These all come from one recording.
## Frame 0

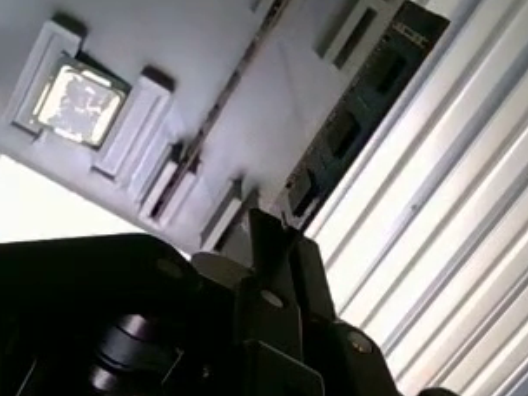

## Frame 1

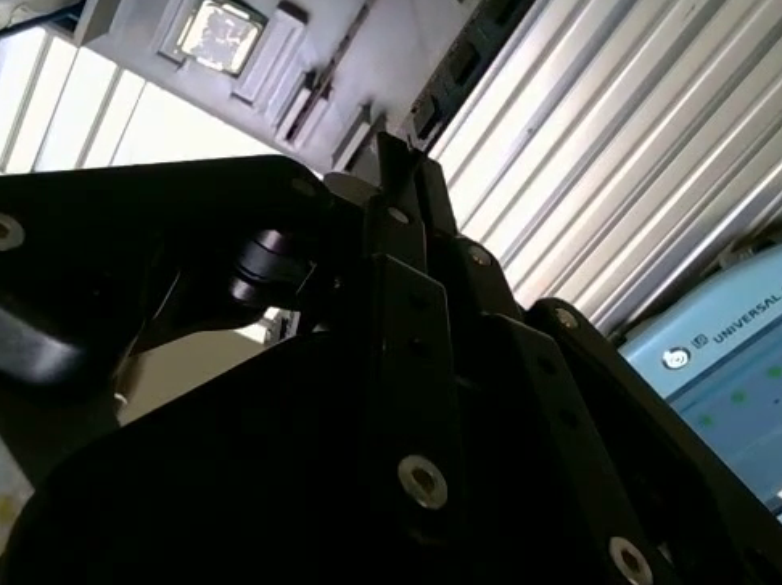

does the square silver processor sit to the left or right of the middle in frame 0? Left.
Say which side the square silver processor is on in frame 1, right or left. Left.
